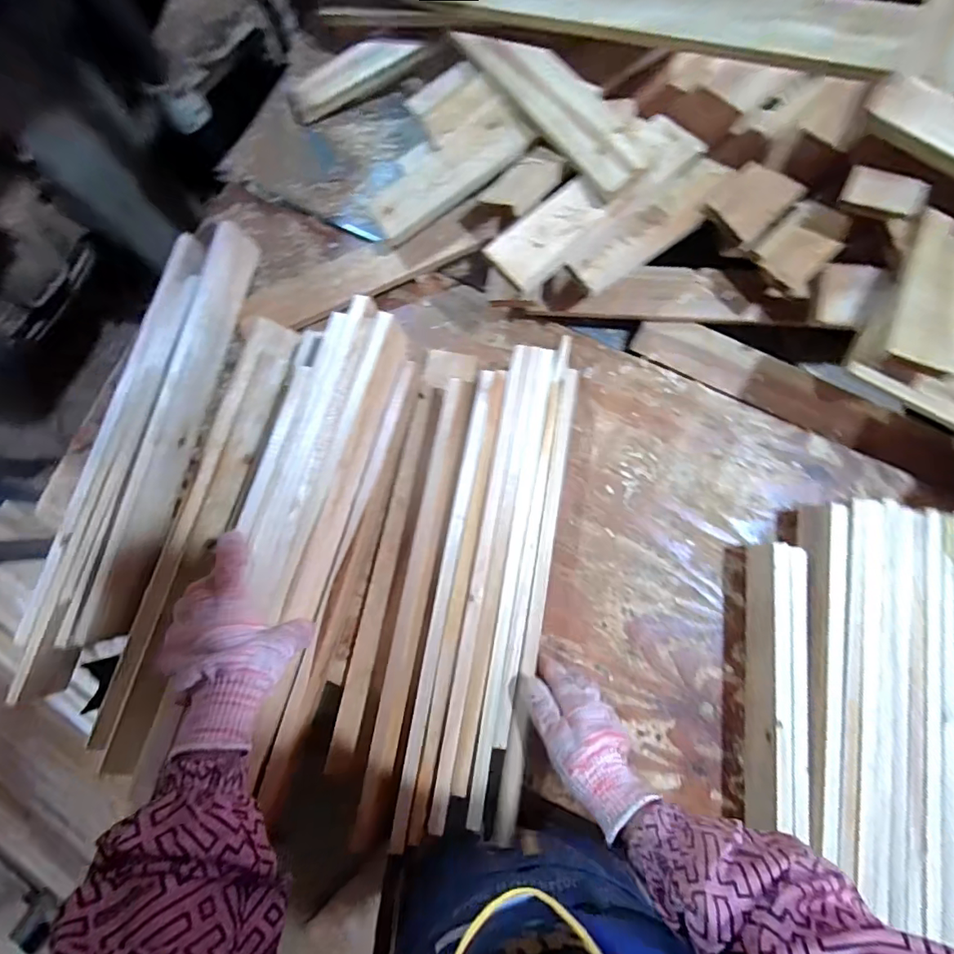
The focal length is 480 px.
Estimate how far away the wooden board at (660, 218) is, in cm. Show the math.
Opposite edges: (583, 286), (728, 168)
Actual size ≈ 20.7 cm
Size in pixels = sqrt((728 - 583)^2 + (286 - 168)^2) = 187 px
Distance from the camera = focal length * actual size / size in pixels = 480 * 20.7 / 187 = 53.1 cm
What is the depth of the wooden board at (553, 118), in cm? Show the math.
Opposite edges: (453, 32), (613, 198)
Actual size ≈ 25.5 cm
Size in pixels = sqrt((613 - 453)^2 + (198 - 32)^2) = 231 px
Distance from the camera = focal length * actual size / size in pixels = 480 * 25.5 / 231 = 53.0 cm
